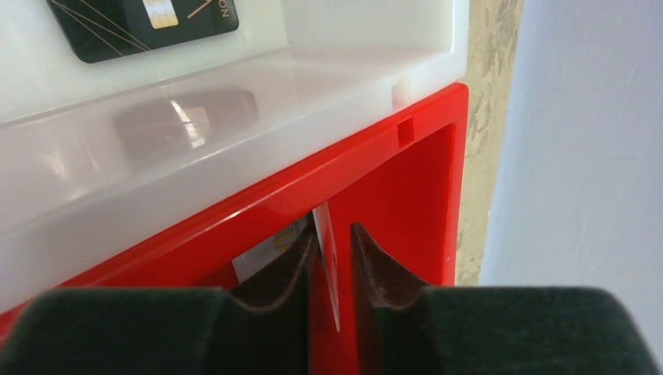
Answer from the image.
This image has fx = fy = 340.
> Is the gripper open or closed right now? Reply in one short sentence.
The gripper is nearly closed, with only a narrow gap between its fingertips.
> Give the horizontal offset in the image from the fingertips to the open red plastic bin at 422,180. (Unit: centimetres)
right 3.3
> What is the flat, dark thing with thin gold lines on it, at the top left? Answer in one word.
Card
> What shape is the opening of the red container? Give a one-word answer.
Rectangular
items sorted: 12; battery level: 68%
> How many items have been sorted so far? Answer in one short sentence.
So far, 12 items have been sorted.
